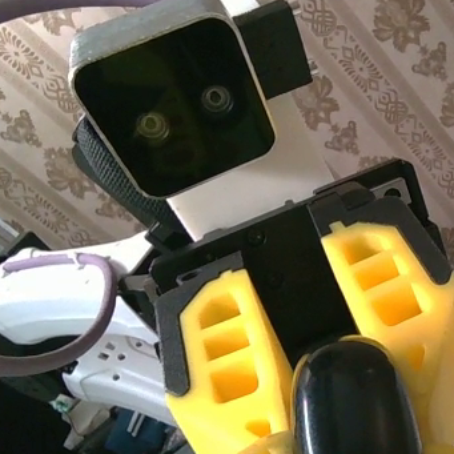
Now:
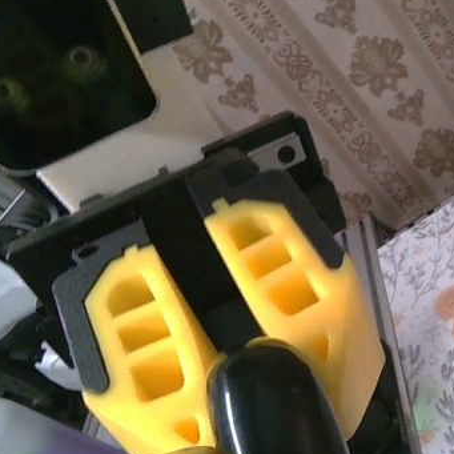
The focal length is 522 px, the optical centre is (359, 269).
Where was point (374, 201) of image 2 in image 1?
hidden
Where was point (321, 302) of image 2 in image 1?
moved
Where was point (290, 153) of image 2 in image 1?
moved
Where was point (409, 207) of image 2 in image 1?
hidden
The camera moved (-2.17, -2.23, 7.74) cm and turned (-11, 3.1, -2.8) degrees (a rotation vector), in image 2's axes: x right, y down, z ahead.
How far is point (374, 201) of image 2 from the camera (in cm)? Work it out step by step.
Same point in image 1: hidden, so can't triangulate
Depth ≈ 69.5 cm
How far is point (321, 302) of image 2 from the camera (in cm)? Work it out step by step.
Same point in image 1: it moved, so can't triangulate
Depth ≈ 11.5 cm
